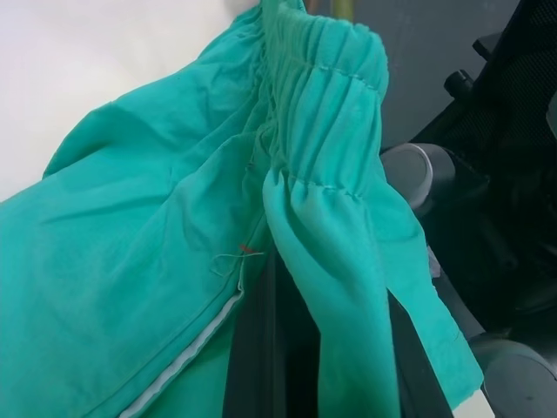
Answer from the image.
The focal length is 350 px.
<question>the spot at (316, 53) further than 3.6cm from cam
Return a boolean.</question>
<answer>True</answer>
